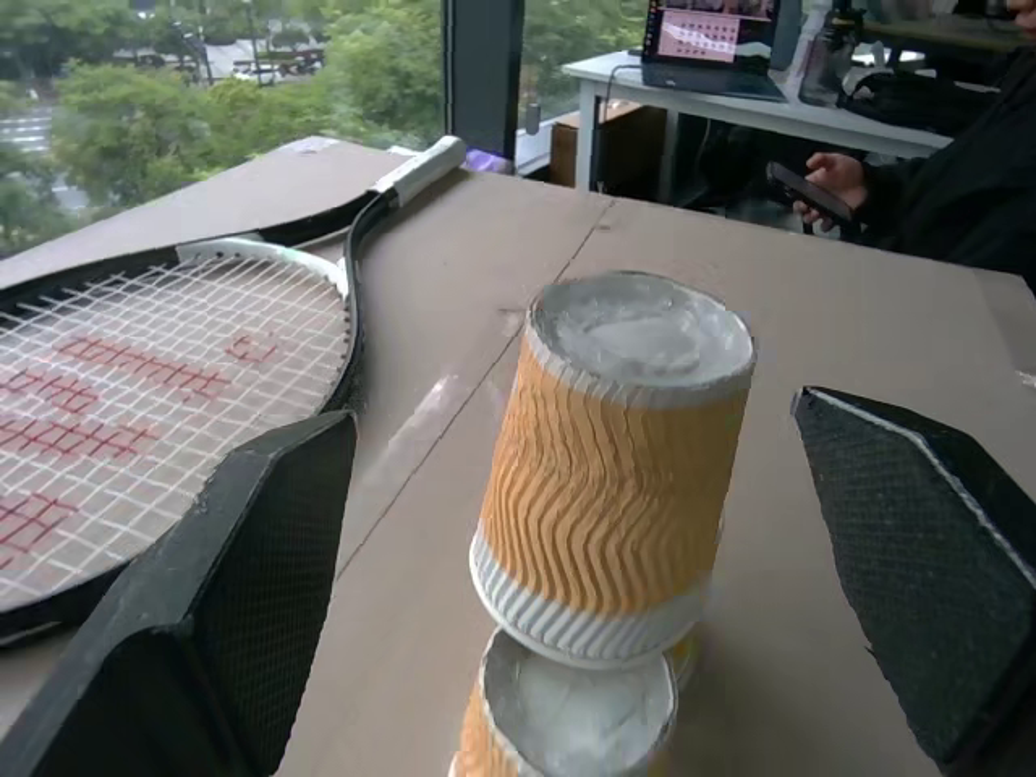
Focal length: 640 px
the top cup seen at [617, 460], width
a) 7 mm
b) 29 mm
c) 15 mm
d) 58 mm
d
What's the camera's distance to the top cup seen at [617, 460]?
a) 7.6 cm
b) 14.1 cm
b
